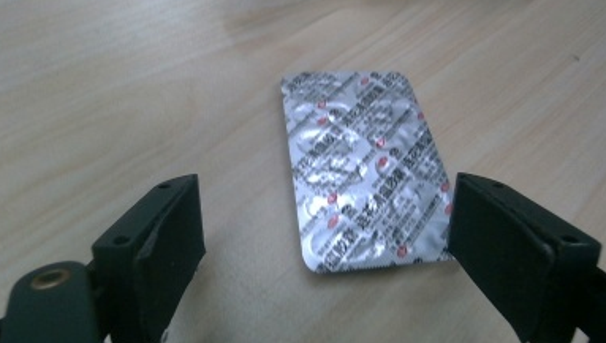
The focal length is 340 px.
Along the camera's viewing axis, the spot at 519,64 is 18.1 centimeters out.
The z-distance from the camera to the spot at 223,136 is 13.8 centimeters.
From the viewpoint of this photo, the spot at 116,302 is 6.3 centimeters away.
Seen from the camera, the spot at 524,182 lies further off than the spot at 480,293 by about 2.6 centimeters.
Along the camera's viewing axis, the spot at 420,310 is 11.2 centimeters out.
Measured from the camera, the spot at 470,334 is 11.0 centimeters away.
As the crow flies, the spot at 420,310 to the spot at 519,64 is 14.4 centimeters.
